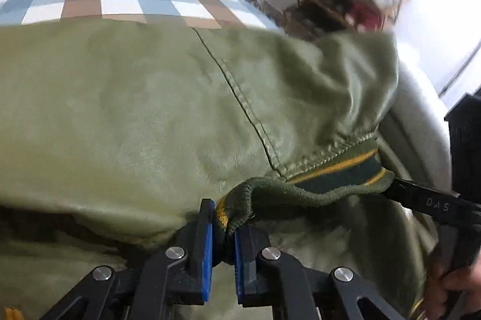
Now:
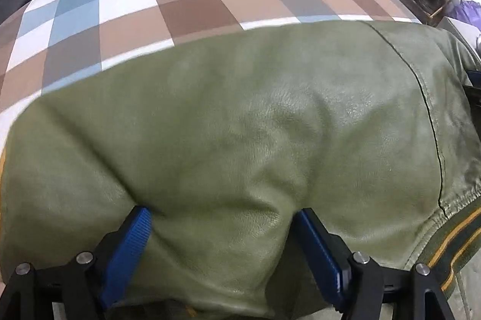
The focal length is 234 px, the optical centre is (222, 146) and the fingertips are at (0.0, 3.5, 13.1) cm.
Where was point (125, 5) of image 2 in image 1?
[40, 15]
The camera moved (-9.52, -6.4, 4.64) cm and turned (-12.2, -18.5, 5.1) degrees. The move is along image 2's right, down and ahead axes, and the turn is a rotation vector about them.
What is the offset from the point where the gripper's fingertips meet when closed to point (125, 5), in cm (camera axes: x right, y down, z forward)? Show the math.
Match in image 1: (40, 15)
Lens distortion: too large to triangulate
Depth by eye ≈ 19.6 cm
Right of the camera ≈ -10.2 cm
Down from the camera ≈ -14.8 cm
From the fingertips = (right, down, depth) - fingertips = (-10.2, -14.8, 19.6) - (0.0, 3.5, 13.1) = (-10.2, -18.3, 6.5) cm
Between the fingers? no
